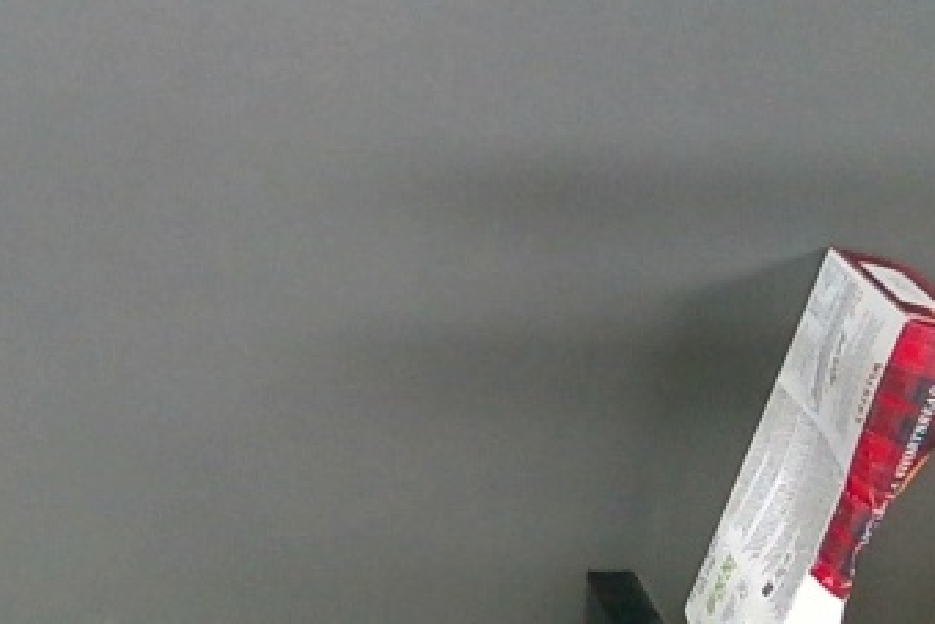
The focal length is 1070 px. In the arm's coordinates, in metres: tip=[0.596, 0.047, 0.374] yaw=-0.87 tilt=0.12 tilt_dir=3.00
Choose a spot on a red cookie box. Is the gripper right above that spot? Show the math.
Red cookie box: pixel (840, 482)
Going straight down, the gripper lands at: (381, 164)
Offset right in the picture ≈ 0.198 m
Offset up in the picture ≈ -0.120 m
Picture right, in the arm's axes = (cos(yaw), sin(yaw)) = (cos(-0.87), sin(-0.87)) = (0.645, -0.764)
Picture up, in the arm's axes = (-sin(yaw), cos(yaw)) = (0.764, 0.645)
Move = offset right * picture right + offset up * picture up = 0.198 * (0.645, -0.764) + (-0.120) * (0.764, 0.645) = (0.036, -0.229) m
Goal = tip + move = (0.596, 0.047) + (0.036, -0.229) = (0.632, -0.182) m
Distance to move = sqrt(0.036^2 + (-0.229)^2) = 0.232 m
Lined up (within 0.02 m)? 0.232 >= 0.02, so no
